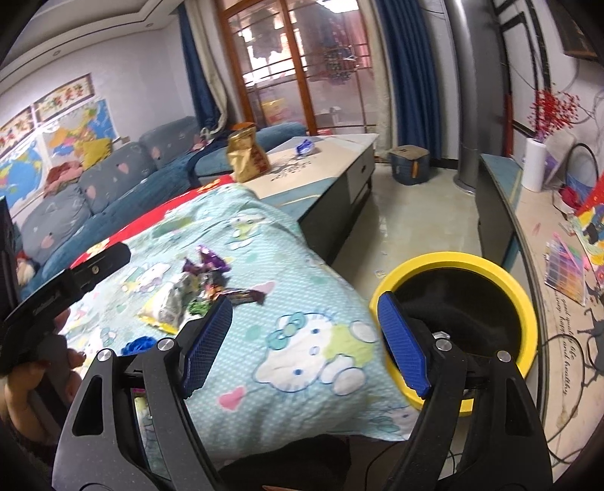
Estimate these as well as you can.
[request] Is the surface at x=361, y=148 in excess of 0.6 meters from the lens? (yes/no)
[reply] yes
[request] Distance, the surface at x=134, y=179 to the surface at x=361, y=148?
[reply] 2.43 meters
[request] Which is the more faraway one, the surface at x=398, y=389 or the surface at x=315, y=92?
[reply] the surface at x=315, y=92
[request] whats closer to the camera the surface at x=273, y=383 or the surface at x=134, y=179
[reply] the surface at x=273, y=383
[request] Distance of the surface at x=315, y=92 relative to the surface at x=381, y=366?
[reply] 2.62 meters
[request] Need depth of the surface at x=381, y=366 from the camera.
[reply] 0.20 meters
